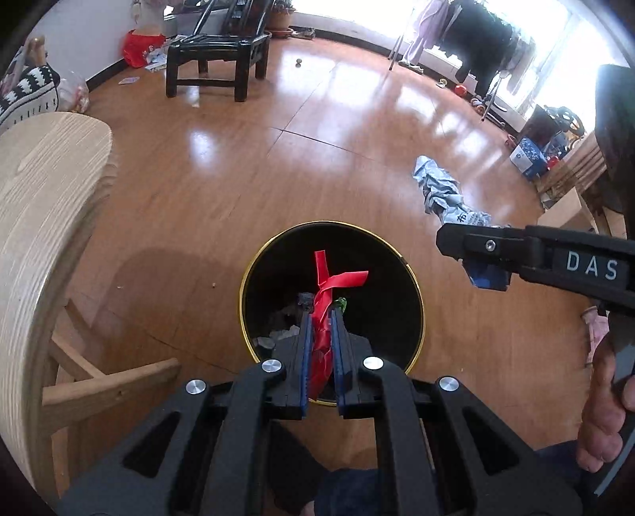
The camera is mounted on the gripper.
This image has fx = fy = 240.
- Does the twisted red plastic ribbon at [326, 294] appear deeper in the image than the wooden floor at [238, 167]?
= Nope
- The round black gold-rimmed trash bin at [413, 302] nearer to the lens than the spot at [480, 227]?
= Nope
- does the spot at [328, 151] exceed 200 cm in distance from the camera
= Nope
